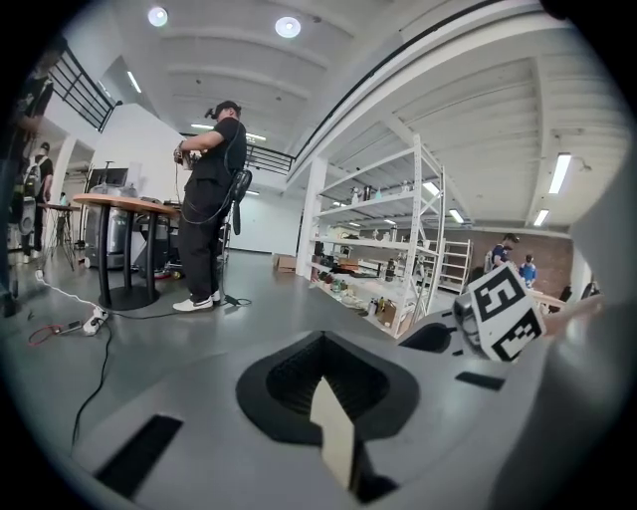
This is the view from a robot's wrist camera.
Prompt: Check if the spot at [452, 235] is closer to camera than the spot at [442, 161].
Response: Nope

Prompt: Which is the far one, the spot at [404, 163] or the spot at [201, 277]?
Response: The spot at [404, 163]

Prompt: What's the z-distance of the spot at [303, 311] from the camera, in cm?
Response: 134 cm

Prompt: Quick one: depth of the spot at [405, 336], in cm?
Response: 20 cm

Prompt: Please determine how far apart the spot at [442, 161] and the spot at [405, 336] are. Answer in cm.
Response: 349 cm

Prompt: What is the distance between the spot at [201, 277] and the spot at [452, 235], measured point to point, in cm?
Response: 706 cm

